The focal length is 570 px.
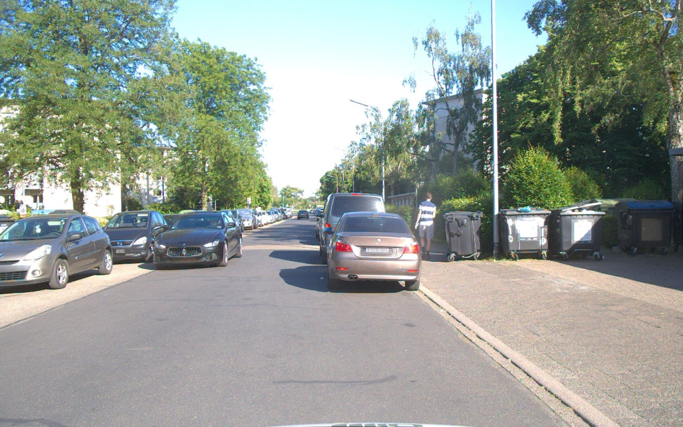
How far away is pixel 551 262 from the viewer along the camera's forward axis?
1451cm

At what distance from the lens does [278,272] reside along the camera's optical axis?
1416 cm

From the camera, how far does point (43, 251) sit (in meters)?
11.5

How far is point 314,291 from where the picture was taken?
10883 millimetres

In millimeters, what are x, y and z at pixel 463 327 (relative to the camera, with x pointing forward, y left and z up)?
(7652, -1549, -1488)

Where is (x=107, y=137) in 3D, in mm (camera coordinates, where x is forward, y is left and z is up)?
(29141, 12167, 3518)

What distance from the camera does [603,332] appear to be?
6.88m

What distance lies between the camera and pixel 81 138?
28721 millimetres

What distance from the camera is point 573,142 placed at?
46.6 meters

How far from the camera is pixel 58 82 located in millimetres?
28355

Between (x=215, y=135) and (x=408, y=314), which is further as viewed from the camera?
(x=215, y=135)

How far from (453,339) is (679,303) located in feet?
12.9

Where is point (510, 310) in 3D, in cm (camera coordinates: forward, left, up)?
(860, -244, -143)

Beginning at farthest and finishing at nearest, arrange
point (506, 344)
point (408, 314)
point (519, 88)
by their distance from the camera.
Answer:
1. point (519, 88)
2. point (408, 314)
3. point (506, 344)

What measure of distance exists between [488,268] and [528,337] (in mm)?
7029

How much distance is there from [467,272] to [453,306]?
4266mm

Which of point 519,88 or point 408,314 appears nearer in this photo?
point 408,314

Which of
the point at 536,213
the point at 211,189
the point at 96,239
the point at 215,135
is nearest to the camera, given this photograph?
the point at 96,239

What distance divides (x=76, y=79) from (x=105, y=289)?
864 inches

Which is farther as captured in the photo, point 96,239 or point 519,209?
point 519,209

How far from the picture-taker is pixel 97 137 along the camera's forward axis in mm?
29372

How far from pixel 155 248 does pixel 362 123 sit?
60.4 meters

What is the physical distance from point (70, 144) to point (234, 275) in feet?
63.4
